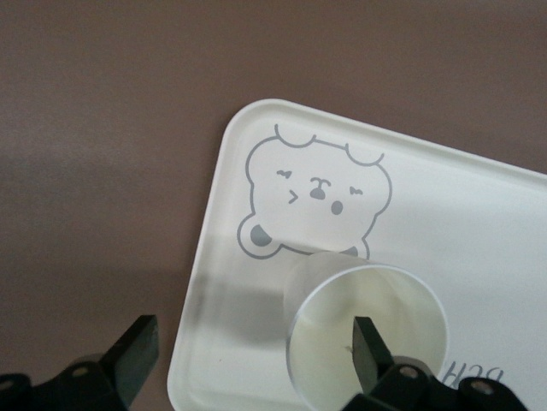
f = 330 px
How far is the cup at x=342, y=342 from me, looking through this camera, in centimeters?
I'd say 21.8 cm.
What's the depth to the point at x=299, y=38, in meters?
It's 0.224 m away.
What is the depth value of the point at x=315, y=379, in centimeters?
That's 17.2 cm.
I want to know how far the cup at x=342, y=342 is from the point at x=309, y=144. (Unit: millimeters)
Roughly 134 mm in a straight line.
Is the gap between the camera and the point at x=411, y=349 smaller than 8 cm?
No
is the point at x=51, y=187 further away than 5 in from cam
Yes
